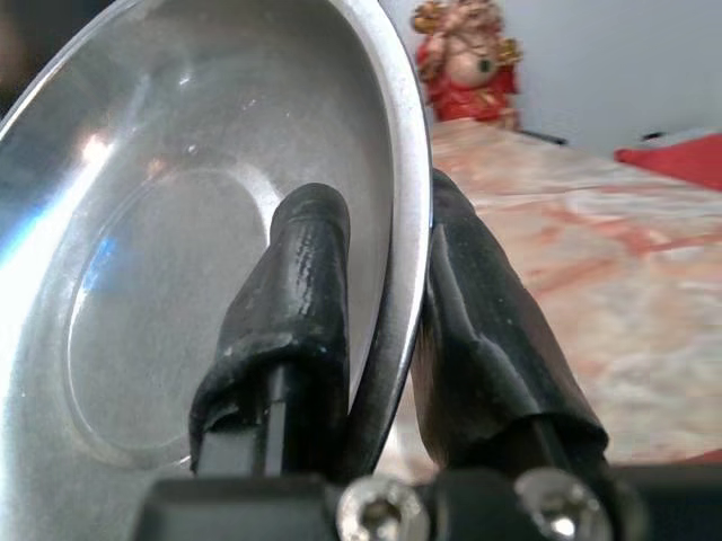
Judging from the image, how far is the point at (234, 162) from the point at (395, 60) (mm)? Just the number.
77
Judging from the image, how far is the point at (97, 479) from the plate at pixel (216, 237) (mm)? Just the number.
76
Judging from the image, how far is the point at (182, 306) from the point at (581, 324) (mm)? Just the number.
253
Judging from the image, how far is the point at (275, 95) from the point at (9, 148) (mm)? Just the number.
107
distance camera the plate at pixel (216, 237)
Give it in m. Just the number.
0.135
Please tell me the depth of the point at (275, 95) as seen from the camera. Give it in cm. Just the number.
13.5
